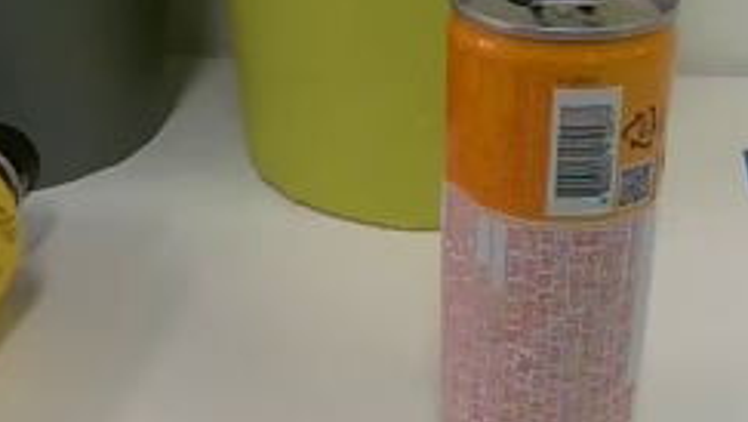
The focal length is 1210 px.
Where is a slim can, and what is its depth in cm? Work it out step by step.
Position in the image: (555, 235)
Opposite edges: (441, 235), (650, 241)
Span in the image = √((650 - 441)² + (241 - 235)²) = 209 px
True span ≈ 4.9 cm
Depth = focal length × true span / span in the image = 1210 × 4.9 / 209 = 28.4 cm
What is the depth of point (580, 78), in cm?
25.5
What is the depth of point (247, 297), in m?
0.408
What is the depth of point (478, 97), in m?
0.266
